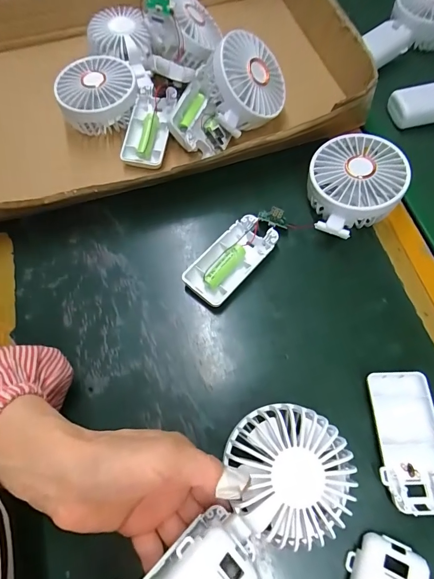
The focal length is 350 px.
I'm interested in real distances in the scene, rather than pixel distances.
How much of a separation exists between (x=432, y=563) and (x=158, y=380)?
0.755 ft

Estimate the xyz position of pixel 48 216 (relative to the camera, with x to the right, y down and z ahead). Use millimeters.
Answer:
(-177, -77, 373)

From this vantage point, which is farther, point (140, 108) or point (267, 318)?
point (140, 108)

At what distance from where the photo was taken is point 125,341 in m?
0.309

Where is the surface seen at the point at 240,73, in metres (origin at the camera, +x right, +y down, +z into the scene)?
(0.023, -0.211, 0.347)

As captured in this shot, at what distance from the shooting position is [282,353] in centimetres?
29.6

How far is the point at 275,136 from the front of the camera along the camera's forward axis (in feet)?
1.109

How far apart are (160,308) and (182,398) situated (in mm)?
82

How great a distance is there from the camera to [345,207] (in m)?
0.315

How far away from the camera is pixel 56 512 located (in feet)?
0.653

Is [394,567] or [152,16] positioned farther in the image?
[152,16]

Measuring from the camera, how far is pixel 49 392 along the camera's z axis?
0.844ft

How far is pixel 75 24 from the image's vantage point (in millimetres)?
489

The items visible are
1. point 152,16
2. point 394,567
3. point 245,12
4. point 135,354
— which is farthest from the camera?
point 245,12

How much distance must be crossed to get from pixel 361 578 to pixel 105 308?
0.901ft

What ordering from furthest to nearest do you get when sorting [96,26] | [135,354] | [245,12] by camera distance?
[245,12]
[96,26]
[135,354]

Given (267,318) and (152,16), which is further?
(152,16)

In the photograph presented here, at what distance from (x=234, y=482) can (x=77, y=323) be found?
193 millimetres

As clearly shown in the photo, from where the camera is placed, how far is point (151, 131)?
38.5cm

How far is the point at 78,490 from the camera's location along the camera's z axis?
0.193 meters

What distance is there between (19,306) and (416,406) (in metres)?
0.344

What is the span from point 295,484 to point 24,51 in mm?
613

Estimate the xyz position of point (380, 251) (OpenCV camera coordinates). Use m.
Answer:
(0.154, -0.035, 0.335)
